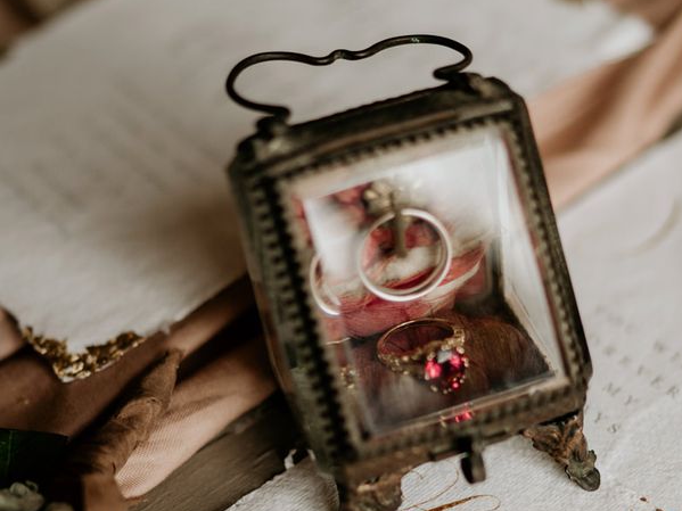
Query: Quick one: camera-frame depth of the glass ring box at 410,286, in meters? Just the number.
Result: 0.314
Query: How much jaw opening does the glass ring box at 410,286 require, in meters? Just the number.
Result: 0.065
